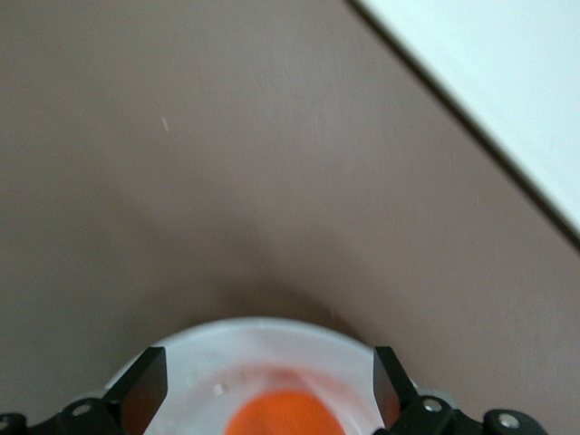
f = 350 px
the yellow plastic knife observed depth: no yellow plastic knife in view
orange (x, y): (281, 415)
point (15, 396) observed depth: 23.6 centimeters
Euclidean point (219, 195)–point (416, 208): 12.1 centimeters
